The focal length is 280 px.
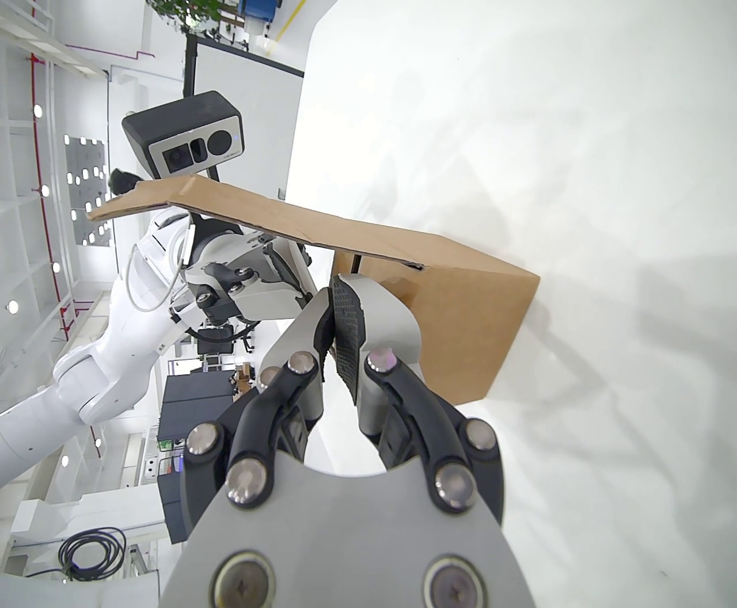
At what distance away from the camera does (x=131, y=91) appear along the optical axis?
15.531 ft

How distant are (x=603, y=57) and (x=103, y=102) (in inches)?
282.94

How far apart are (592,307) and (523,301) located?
30 millimetres

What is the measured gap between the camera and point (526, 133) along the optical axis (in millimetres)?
146

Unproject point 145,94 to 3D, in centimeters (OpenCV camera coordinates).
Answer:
(-378.5, -360.0, 483.1)

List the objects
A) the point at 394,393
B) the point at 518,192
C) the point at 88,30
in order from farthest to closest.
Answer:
the point at 88,30, the point at 518,192, the point at 394,393

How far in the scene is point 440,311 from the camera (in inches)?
4.68

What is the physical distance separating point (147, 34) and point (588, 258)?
23.134ft

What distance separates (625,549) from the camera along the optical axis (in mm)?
97

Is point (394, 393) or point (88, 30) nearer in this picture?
point (394, 393)

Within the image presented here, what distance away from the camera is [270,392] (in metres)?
0.077

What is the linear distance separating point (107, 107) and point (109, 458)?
6.199m

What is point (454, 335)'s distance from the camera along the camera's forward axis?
0.425 feet

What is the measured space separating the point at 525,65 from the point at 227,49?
2.539ft

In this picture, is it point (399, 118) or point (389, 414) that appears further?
point (399, 118)

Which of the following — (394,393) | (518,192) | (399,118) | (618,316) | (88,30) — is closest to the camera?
(394,393)

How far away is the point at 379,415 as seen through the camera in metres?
0.088

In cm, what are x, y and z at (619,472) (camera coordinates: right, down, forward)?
(11.3, 7.7, 10.4)

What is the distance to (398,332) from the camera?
3.69 inches

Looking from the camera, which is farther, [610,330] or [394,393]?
[610,330]

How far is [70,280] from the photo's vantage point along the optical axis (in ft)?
16.062

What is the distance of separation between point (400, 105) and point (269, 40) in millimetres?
4532

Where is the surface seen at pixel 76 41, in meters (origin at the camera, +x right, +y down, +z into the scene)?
(-4.572, -4.152, 4.034)
